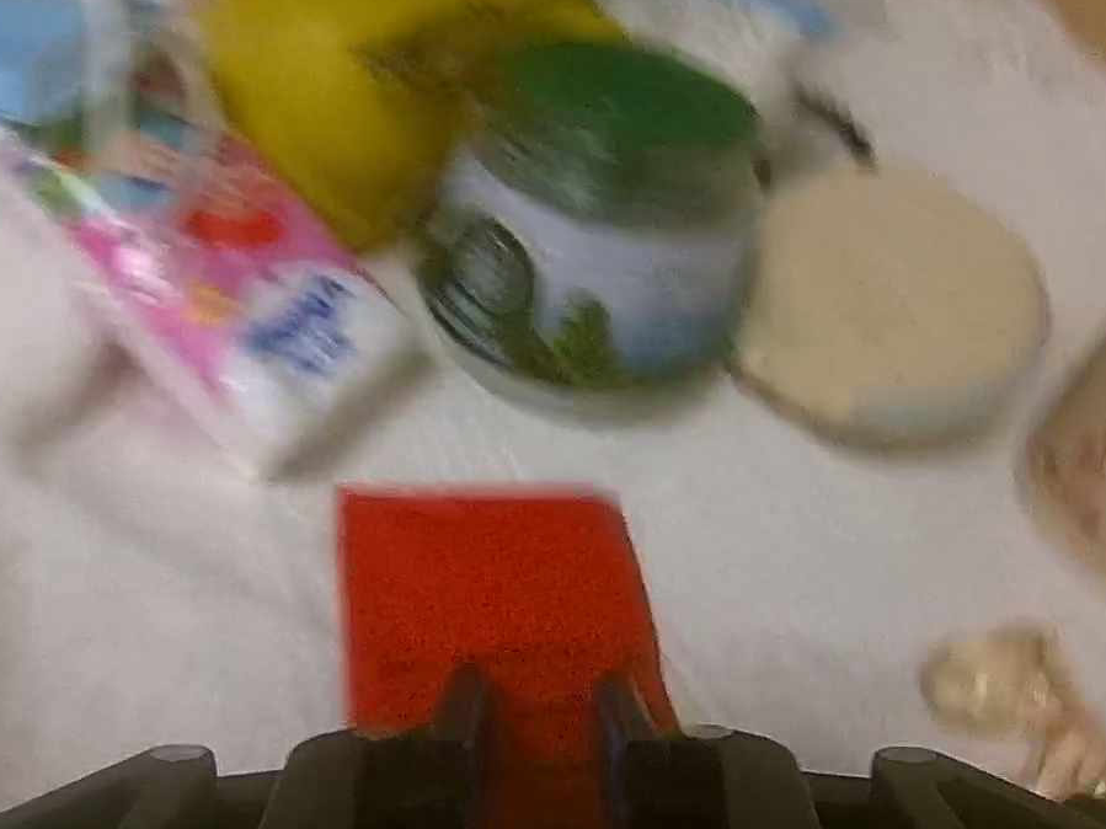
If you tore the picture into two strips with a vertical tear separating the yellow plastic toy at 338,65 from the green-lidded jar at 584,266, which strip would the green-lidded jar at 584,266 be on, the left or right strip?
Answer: Right.
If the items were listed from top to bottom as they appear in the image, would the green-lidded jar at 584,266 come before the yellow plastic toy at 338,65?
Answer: No.
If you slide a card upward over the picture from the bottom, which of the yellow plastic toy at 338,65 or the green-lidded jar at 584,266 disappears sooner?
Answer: The green-lidded jar.
